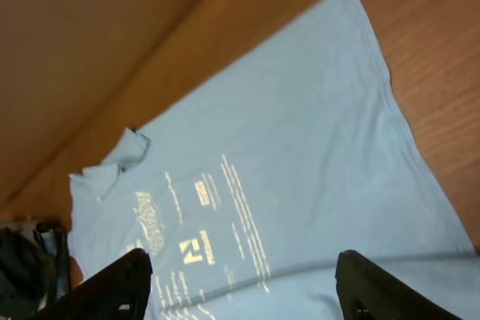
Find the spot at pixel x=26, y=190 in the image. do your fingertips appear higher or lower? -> In the image, the fingertips appear lower than the spot at pixel x=26, y=190.
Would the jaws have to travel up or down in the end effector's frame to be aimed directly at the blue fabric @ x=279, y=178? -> Move the gripper down.
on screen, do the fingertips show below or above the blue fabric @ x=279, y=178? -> In the frame, the fingertips are below the blue fabric @ x=279, y=178.
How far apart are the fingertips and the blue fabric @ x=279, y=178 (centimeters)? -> Around 33.3 cm to the blue fabric @ x=279, y=178.
